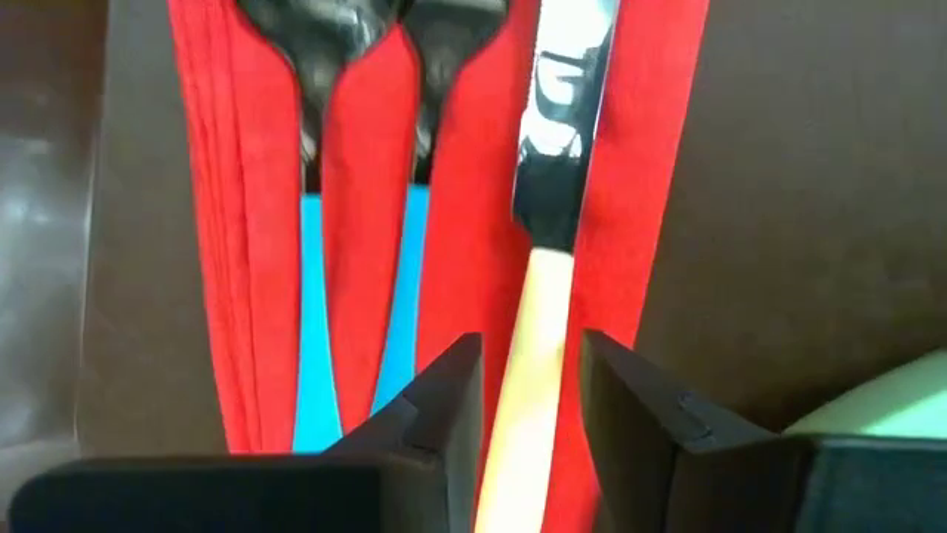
- If the spoon at pixel 323,31 and the knife at pixel 577,22 were both pushed rightward across the camera's view, which of the knife at pixel 577,22 or the spoon at pixel 323,31 would be in the lead?
- the knife
- To shrink the gap between the spoon at pixel 323,31 and the knife at pixel 577,22, which way in the picture should the spoon at pixel 323,31 be slid, left or right?
- right
